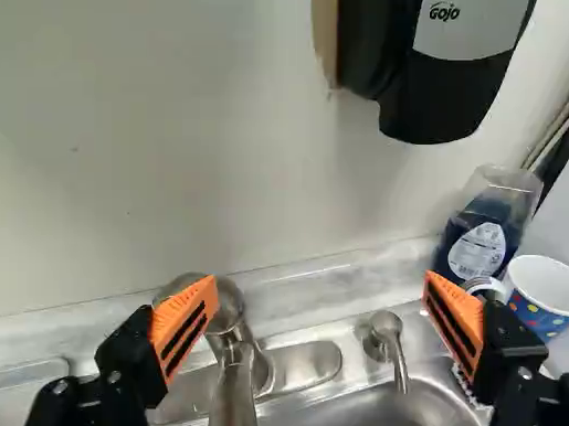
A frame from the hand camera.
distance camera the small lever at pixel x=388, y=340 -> 32.0 cm.
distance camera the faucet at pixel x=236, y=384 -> 19.9 cm.
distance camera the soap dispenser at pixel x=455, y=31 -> 15.3 cm.
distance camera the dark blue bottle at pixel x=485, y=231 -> 30.5 cm.
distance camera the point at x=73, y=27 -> 21.1 cm.
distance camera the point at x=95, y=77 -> 23.2 cm.
